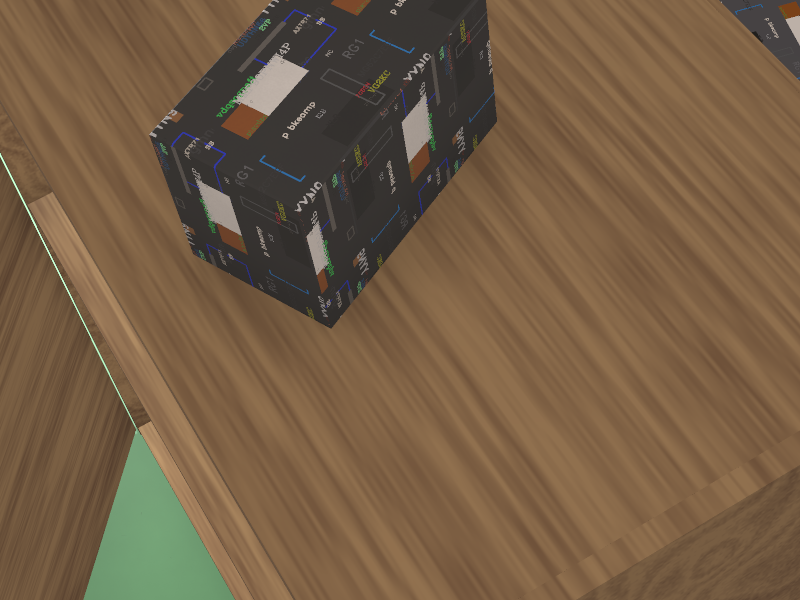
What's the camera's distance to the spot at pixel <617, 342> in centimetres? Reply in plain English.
As far as I can tell, the spot at pixel <617, 342> is 60cm from the camera.
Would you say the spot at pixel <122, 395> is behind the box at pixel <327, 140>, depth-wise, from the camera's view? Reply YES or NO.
YES
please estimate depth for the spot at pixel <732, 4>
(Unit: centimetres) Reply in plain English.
From the lens, the spot at pixel <732, 4> is about 268cm away.
